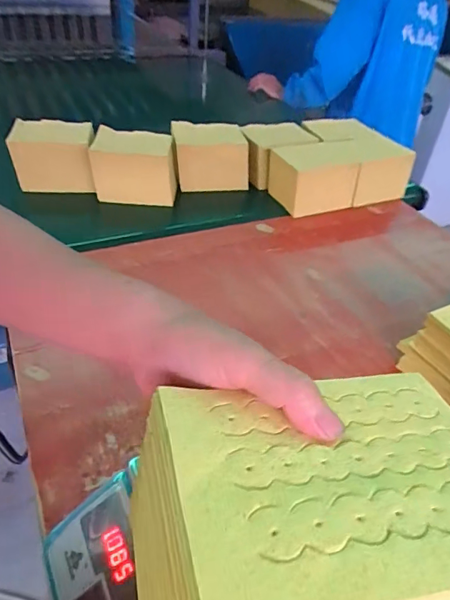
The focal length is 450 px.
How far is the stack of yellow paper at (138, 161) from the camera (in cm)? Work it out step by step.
Endpoints: (89, 164), (175, 164)
Physical span: about 19.3 cm
Apparent span = 175 - 89 = 86 px
Depth = focal length * physical span / apparent span = 450 * 19.3 / 86 = 101.0 cm
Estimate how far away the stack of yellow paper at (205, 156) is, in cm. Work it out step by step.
Endpoints: (176, 155), (248, 155)
Physical span: about 16.9 cm
Apparent span = 248 - 176 = 72 px
Depth = focal length * physical span / apparent span = 450 * 16.9 / 72 = 105.6 cm
